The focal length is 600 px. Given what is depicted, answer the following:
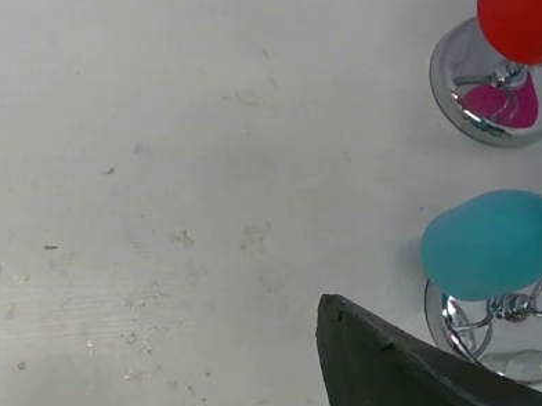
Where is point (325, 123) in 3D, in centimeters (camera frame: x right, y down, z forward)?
(5.2, -8.0, 63.2)

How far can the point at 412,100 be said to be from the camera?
66.4 cm

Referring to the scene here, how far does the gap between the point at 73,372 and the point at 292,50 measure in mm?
392

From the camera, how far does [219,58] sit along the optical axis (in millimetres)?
624

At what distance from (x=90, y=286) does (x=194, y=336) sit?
0.105 meters

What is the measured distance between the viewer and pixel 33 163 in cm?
54.6

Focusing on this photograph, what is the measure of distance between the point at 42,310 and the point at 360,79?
15.66 inches

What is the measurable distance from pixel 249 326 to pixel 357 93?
269 millimetres

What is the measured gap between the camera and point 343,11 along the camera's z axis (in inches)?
26.63

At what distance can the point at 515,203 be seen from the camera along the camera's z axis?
1.500 ft

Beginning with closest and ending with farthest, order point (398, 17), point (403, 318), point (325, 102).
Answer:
1. point (403, 318)
2. point (325, 102)
3. point (398, 17)

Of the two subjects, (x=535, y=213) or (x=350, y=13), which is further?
(x=350, y=13)

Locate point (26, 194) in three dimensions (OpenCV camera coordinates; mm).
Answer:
(-229, -9, 536)

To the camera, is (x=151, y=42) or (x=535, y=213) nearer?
(x=535, y=213)

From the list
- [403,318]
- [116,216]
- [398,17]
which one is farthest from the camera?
[398,17]

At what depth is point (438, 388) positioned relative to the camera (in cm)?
9.0

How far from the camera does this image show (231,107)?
612 mm

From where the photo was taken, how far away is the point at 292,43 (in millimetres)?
650

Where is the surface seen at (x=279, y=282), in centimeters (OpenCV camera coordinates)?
(0.6, 7.5, 57.1)

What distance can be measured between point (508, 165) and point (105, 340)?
444 millimetres

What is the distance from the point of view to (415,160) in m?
0.643

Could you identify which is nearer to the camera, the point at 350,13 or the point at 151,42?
the point at 151,42

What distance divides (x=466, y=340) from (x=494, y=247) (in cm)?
15.6
